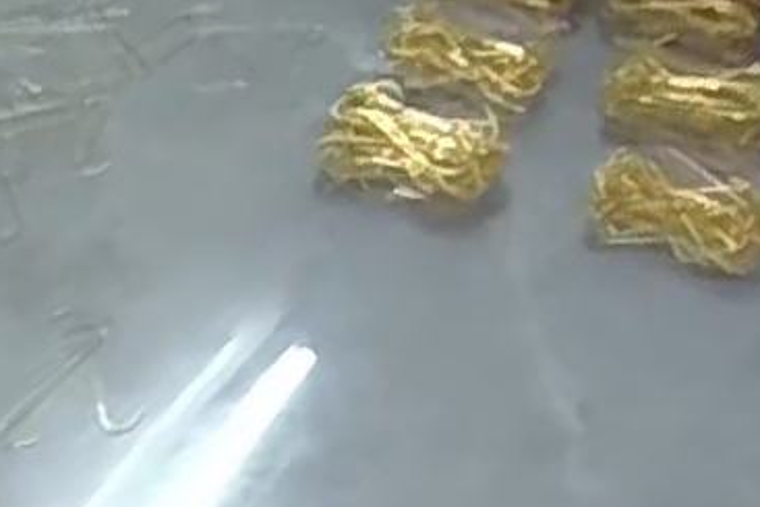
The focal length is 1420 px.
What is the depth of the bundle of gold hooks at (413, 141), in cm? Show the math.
Edge pixels: (323, 125), (504, 164)
Physical span ≈ 7.4 cm
Span in the image = √((504 − 323)² + (164 − 125)²) = 185 px
Depth = focal length × physical span ÷ span in the image = 1420 × 7.4 ÷ 185 = 56.8 cm
